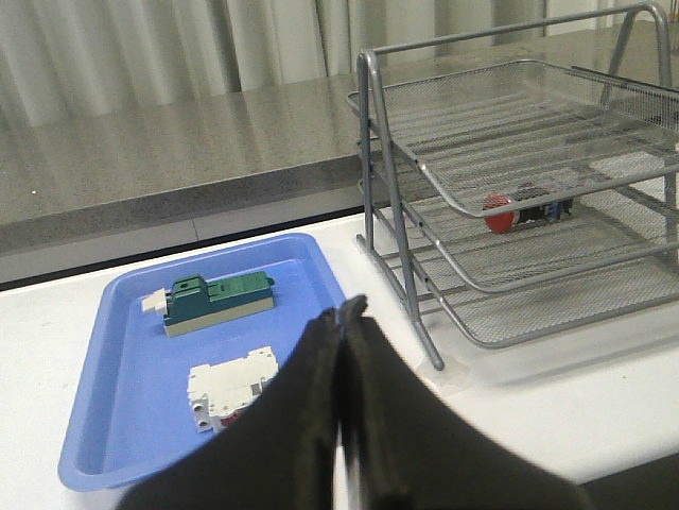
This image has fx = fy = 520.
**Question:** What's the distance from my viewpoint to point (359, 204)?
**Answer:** 31.1 inches

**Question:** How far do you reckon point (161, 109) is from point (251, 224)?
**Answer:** 22.0 inches

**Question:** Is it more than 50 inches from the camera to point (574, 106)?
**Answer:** No

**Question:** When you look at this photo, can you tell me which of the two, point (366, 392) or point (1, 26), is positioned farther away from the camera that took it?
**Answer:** Point (1, 26)

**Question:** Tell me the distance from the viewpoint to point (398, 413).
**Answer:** 2.9 inches

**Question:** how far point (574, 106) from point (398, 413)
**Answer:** 23.9 inches

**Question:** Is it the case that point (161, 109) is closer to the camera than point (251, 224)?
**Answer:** No

